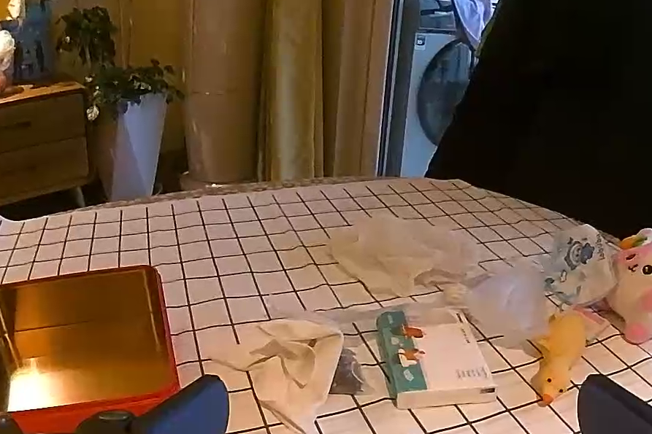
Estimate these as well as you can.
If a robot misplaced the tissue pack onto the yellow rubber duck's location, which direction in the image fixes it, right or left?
left

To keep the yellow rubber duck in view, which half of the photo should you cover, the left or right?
left

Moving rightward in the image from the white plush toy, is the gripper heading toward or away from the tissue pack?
away from

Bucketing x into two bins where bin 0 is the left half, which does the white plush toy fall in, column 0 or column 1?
column 1

